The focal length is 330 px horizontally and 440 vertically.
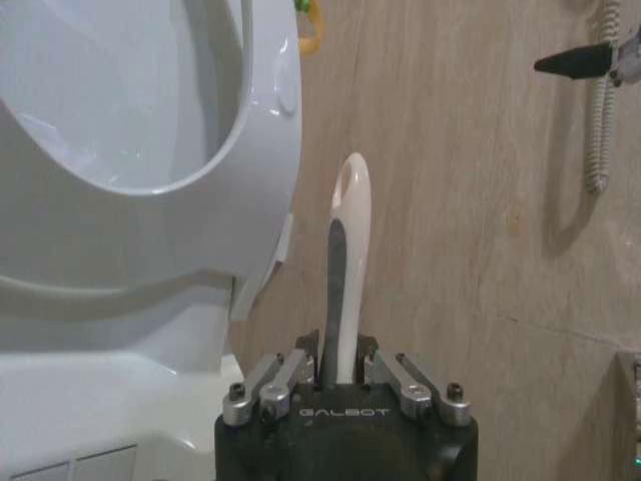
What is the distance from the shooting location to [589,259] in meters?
0.46

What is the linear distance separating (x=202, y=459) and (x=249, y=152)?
217 mm

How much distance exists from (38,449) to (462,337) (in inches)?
20.80

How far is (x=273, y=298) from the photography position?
758mm

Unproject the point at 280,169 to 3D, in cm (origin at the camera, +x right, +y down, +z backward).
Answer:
(-4.3, -6.1, -35.5)

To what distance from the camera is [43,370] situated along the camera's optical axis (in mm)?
241

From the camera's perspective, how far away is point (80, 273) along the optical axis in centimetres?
24.7

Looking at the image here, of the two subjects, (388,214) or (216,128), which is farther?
(388,214)

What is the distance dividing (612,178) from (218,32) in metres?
0.56

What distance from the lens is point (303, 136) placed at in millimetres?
793

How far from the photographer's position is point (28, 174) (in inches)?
7.87

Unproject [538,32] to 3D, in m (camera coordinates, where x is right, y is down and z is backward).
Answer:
(0.374, -0.272, -0.551)

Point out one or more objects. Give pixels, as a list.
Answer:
- handle [347,250]

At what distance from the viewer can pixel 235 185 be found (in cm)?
31.3

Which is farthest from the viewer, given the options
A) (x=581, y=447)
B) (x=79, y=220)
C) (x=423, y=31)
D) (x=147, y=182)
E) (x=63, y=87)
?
(x=423, y=31)

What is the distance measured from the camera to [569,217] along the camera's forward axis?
1.585 ft

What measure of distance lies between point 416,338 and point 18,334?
52.1cm

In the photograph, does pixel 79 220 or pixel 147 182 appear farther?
pixel 147 182
